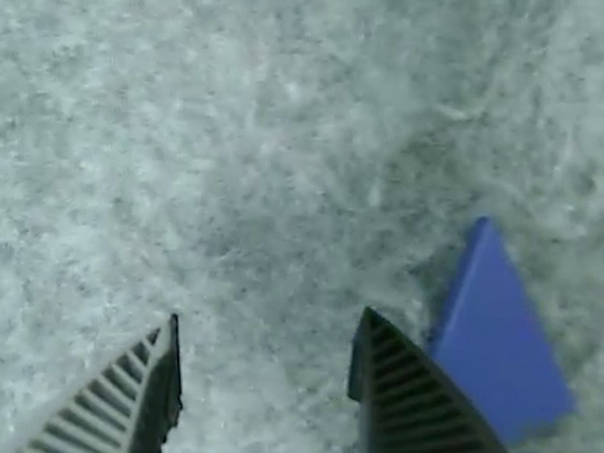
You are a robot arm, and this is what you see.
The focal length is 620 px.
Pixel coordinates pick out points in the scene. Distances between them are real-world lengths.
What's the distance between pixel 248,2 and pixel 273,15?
0.7cm.
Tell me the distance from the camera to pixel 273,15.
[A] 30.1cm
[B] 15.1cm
[B]
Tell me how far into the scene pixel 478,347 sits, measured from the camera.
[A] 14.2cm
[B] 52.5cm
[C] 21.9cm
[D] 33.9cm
[A]
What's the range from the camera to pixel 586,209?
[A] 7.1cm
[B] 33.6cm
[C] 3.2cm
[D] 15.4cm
[D]
